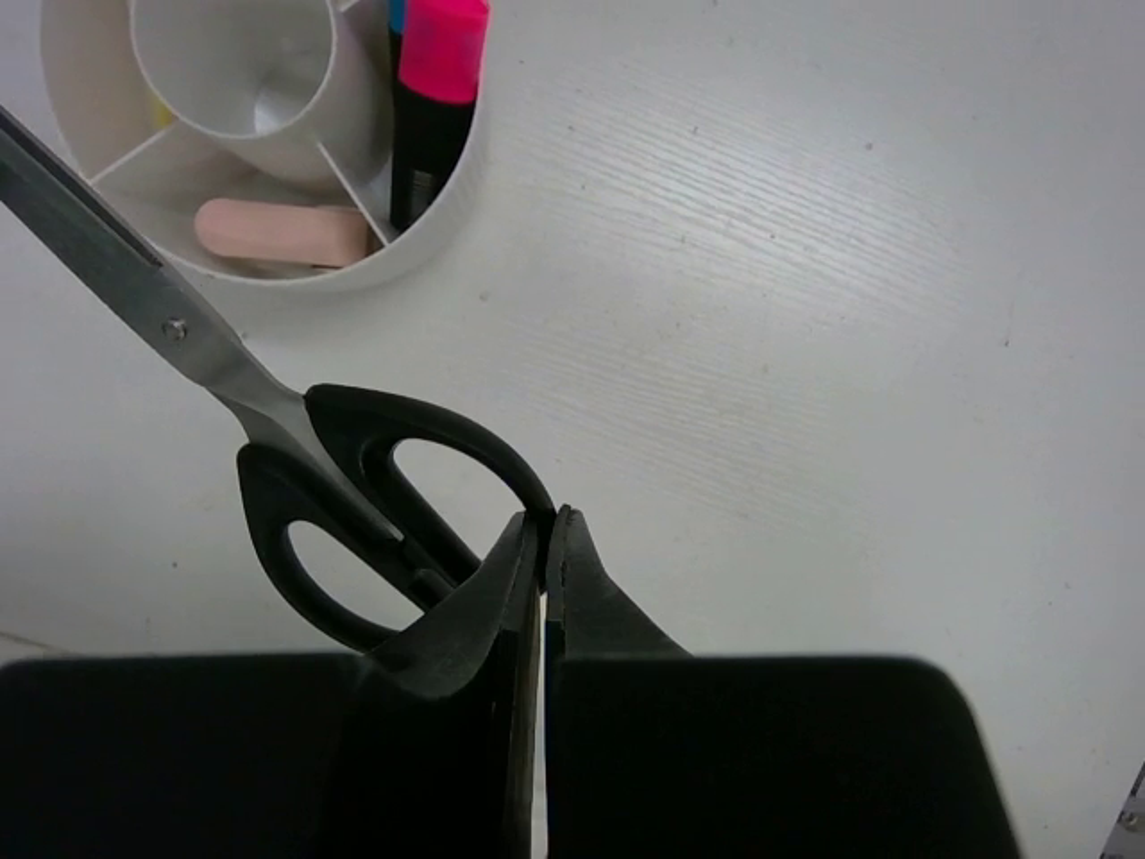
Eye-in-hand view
If you measured the tan eraser with a tape, what would you get along its longest side? No need to be exact. Answer: approx. 6 cm
What's the camera depth reading for the organizer? No need to be exact. Answer: approx. 25 cm
Tell me if the tan eraser would slide into a 4 cm opening without touching the sides. Answer: yes
Give me the depth of the tan eraser. No need to be exact. Answer: approx. 28 cm
